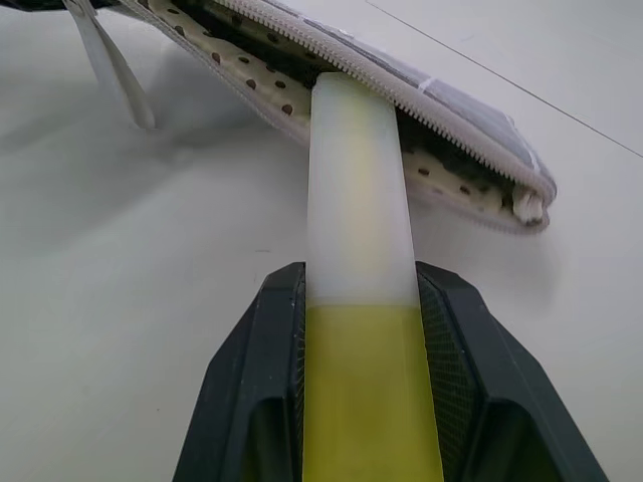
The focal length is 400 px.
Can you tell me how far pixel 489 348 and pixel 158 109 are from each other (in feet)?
0.598

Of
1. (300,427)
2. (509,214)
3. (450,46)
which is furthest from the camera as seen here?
(450,46)

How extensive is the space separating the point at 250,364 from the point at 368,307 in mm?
28

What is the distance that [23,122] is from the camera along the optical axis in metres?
0.178

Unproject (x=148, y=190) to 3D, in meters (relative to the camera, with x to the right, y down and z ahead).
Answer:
(-0.069, -0.021, 0.162)

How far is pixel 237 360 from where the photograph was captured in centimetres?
6.3

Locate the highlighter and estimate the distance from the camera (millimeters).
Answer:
(361,292), 83 millimeters

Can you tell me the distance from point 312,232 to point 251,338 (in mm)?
36

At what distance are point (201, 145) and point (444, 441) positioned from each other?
6.08 inches

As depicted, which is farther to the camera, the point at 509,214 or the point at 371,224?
the point at 509,214

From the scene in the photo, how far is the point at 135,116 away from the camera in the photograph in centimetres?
18.3

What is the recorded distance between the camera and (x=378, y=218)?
93mm

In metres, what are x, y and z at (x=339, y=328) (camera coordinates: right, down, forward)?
(0.004, 0.018, 0.079)

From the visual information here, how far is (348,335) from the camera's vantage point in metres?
0.078

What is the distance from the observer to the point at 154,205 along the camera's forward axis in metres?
0.158

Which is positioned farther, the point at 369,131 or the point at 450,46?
the point at 450,46

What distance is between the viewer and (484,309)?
71mm

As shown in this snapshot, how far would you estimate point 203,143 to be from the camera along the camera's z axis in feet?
0.589
